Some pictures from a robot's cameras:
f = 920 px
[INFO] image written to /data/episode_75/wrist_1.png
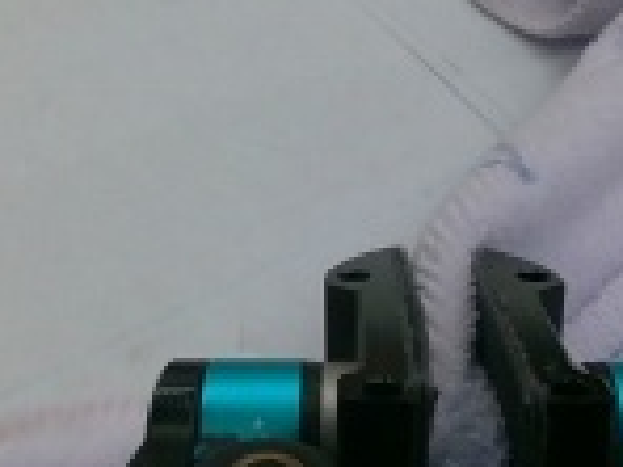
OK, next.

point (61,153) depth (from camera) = 0.200 m
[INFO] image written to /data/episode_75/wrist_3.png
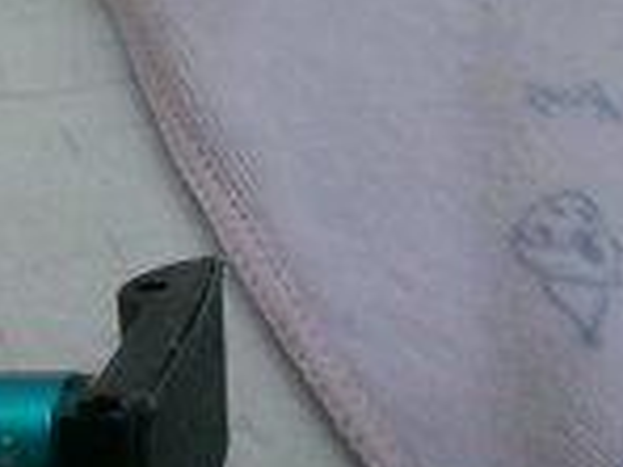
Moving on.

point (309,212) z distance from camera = 0.150 m
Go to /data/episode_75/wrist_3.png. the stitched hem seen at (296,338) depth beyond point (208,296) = 0.041 m
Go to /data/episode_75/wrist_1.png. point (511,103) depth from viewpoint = 0.216 m
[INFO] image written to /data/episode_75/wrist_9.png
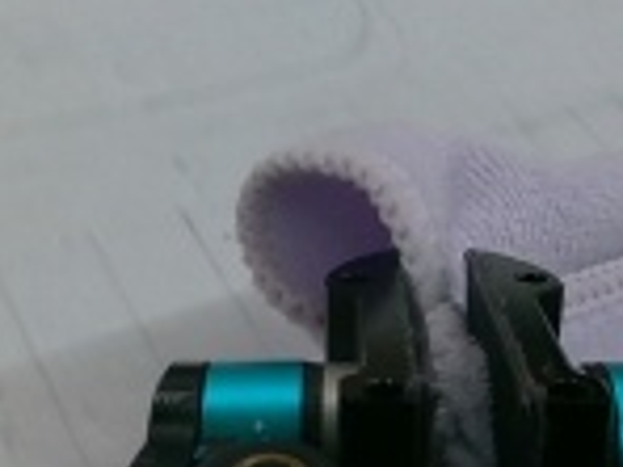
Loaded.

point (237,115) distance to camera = 0.213 m
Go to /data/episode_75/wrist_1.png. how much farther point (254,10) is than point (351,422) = 0.154 m
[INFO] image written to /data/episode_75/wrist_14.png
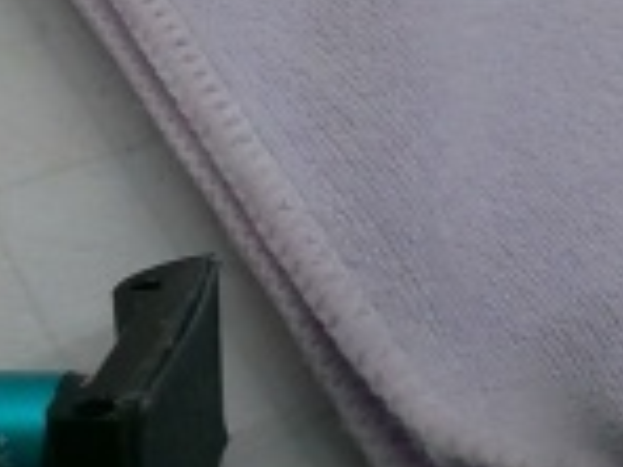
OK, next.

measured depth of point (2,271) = 0.114 m
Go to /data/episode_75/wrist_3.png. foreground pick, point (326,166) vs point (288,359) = point (288,359)
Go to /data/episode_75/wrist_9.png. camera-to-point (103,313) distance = 0.168 m
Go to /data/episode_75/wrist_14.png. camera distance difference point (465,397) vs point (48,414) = 0.026 m
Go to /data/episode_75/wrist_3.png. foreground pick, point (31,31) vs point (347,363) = point (347,363)
